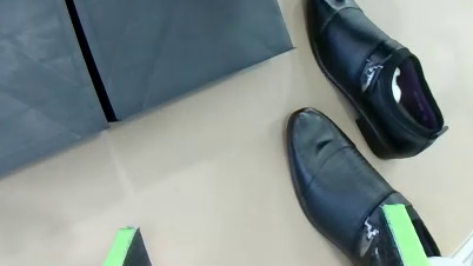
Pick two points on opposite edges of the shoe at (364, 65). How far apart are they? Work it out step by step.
Real size ≈ 10.0 cm
Edge pixels: (334, 85), (399, 44)
Size in the image = √((399 − 334)² + (85 − 44)²) = 77 px
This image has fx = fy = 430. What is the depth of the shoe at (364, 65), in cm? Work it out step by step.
Distance from the camera = focal length × real size / size in the image = 430 × 10.0 / 77 = 55.8 cm
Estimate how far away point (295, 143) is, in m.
0.491
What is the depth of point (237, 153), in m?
0.479
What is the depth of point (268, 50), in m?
0.459
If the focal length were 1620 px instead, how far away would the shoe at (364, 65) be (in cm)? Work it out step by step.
Distance from the camera = focal length × real size / size in the image = 1620 × 10.0 / 77 = 210.4 cm
